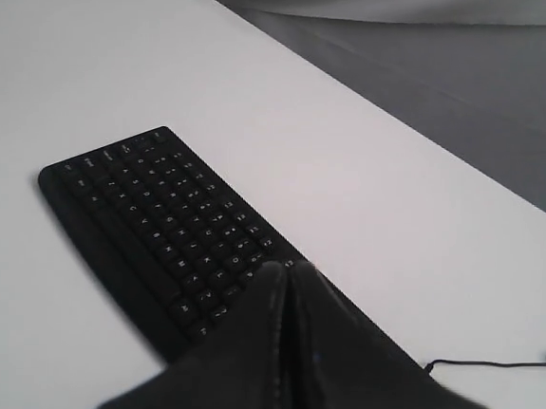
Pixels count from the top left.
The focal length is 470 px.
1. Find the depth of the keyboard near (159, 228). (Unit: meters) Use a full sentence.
The camera is separated from the keyboard near (159, 228) by 0.417 meters.
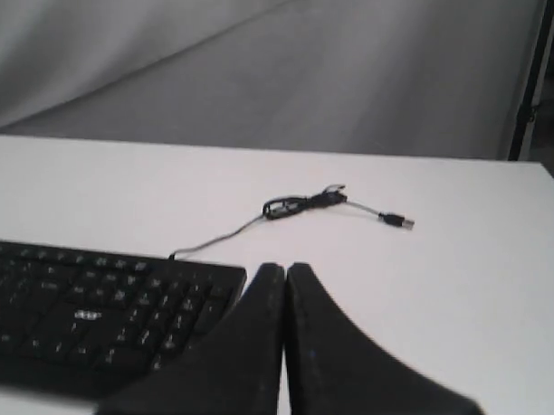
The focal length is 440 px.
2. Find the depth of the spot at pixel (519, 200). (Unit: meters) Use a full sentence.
The camera is separated from the spot at pixel (519, 200) by 0.584 meters.
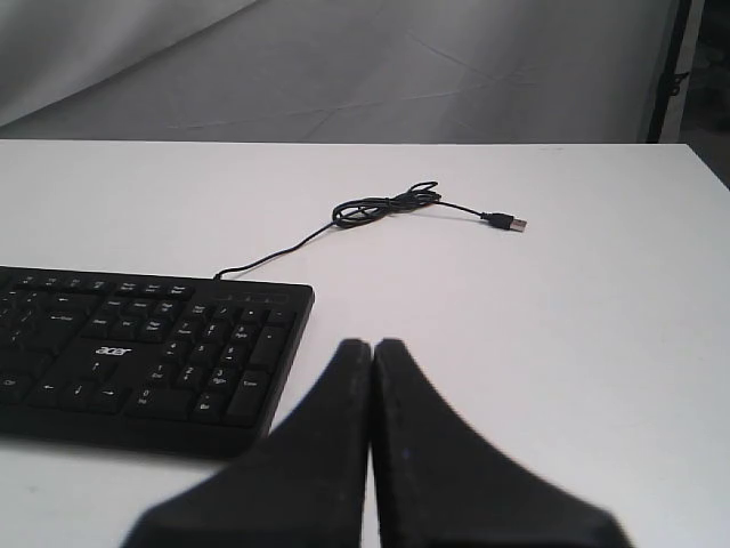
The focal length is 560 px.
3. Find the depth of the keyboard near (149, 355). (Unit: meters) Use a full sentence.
The camera is separated from the keyboard near (149, 355) by 0.357 meters.
